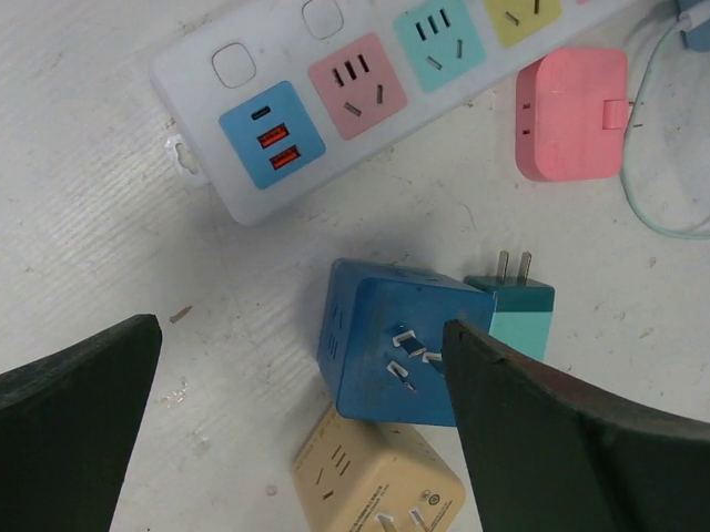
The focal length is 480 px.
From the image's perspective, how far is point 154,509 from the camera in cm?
23.9

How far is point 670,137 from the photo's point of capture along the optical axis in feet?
0.951

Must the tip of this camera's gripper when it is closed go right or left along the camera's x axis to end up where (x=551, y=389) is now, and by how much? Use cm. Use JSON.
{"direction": "right", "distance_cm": 5.4}

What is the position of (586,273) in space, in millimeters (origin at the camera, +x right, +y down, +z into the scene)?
(133, 4, 289)

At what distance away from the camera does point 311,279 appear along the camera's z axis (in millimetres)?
243

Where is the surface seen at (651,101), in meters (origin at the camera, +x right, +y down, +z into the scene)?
(0.165, -0.092, 0.282)

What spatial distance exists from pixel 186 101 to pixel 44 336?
12.7cm

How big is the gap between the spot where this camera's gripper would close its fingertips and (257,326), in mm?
97

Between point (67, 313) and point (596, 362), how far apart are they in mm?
297

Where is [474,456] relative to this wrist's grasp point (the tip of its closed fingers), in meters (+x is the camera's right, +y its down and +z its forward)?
(0.047, 0.028, -0.028)

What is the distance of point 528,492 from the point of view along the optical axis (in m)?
0.090

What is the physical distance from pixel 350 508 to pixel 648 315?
22.2 centimetres

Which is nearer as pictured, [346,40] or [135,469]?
[346,40]

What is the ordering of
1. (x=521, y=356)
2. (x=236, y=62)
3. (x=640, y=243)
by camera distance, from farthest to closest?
(x=640, y=243)
(x=236, y=62)
(x=521, y=356)

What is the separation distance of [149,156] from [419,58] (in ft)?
0.416

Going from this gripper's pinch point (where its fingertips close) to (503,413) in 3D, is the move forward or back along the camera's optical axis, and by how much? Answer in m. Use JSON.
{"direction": "back", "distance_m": 0.047}

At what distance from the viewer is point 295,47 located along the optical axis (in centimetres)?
19.2

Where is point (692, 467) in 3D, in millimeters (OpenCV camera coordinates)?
(35, 21, 52)

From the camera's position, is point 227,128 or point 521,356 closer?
point 521,356

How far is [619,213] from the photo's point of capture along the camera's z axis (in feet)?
0.948

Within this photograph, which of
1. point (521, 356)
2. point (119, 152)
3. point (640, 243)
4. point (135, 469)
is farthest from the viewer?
point (640, 243)

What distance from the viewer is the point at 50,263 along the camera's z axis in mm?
206

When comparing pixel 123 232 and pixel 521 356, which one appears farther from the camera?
pixel 123 232

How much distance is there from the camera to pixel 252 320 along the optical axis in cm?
23.7

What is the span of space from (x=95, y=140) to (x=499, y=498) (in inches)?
8.08

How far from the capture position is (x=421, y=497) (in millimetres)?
212
